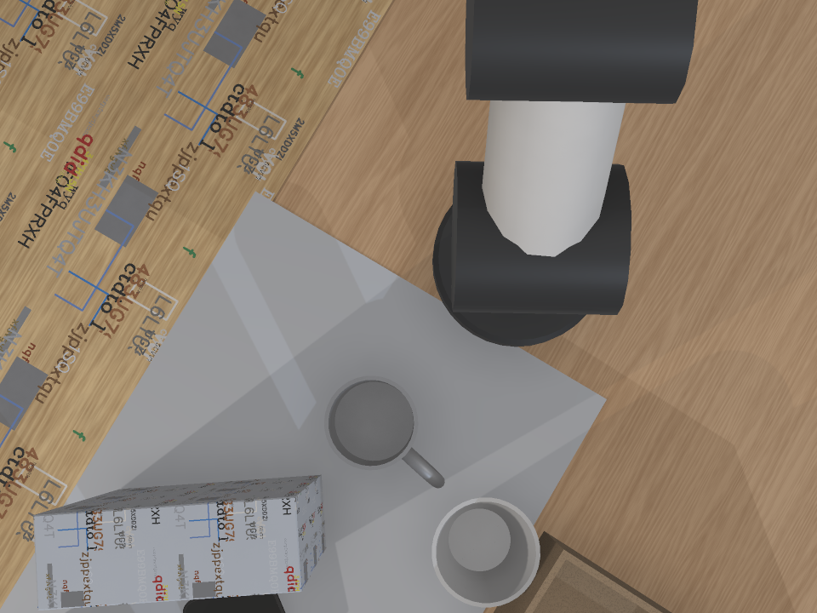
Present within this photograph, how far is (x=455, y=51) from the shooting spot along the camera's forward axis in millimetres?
978

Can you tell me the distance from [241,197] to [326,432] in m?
0.958

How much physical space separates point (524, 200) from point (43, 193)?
121.5cm

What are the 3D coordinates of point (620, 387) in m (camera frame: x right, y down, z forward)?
(0.166, 0.063, 0.957)

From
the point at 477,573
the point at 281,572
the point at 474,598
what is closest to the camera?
the point at 281,572

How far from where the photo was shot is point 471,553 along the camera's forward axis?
3.092ft

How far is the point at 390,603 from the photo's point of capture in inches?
37.15

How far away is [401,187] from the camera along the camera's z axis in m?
0.969

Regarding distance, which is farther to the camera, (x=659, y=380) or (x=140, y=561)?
(x=659, y=380)

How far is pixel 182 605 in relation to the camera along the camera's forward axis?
0.943 m

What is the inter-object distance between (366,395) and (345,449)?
4.5 cm

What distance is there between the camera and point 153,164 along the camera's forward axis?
178.4 cm

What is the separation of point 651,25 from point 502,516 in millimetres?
449

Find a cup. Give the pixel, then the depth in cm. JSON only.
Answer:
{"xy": [486, 552], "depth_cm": 94.3}

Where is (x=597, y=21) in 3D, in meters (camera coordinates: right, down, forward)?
(0.093, -0.139, 0.600)

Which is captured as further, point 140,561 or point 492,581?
point 492,581

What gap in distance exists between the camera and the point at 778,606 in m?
0.944

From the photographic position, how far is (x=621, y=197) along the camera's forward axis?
30.36 inches
